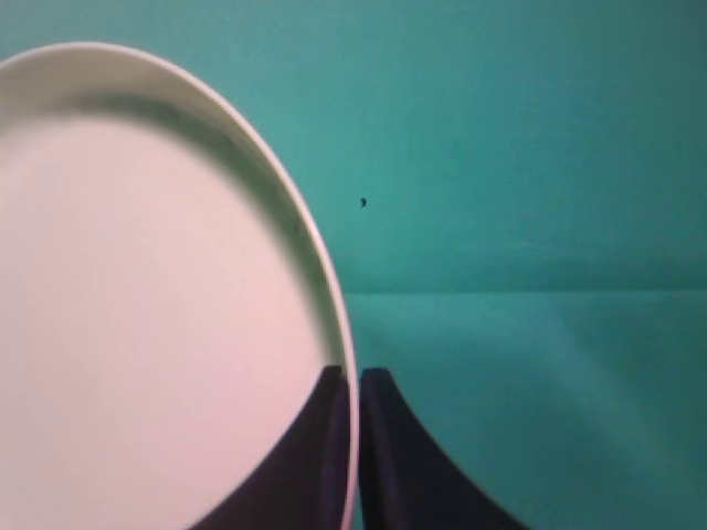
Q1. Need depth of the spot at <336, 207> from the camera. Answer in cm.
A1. 24 cm.

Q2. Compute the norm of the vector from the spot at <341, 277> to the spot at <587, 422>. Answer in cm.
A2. 13 cm.

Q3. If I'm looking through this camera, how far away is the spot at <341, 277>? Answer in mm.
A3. 243 mm.

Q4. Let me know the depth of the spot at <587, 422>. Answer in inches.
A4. 10 in.

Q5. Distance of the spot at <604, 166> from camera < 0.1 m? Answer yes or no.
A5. No.

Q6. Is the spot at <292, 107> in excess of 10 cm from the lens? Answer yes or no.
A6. Yes.

